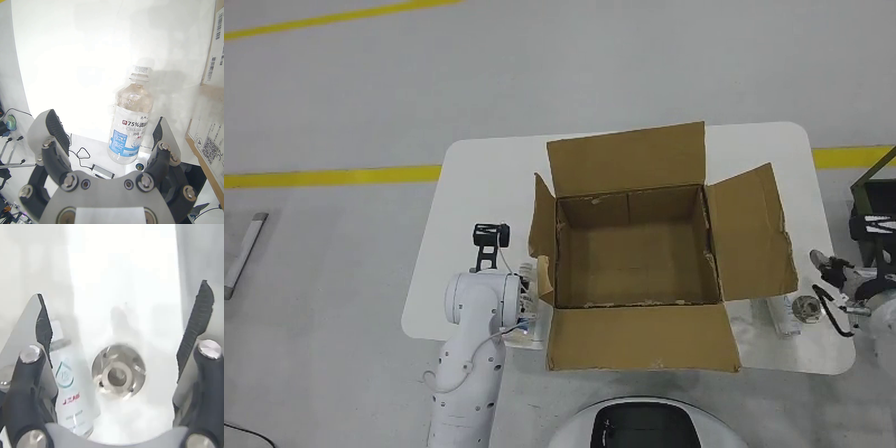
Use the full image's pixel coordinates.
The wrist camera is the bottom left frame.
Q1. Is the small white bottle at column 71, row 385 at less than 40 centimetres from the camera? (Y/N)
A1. Y

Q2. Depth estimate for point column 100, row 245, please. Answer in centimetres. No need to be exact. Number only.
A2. 23

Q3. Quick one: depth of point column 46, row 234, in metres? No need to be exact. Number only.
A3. 0.24

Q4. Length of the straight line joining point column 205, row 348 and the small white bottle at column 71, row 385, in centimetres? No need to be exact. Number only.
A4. 16

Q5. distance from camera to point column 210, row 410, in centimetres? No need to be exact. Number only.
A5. 7

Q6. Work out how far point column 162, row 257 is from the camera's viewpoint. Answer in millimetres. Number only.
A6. 223

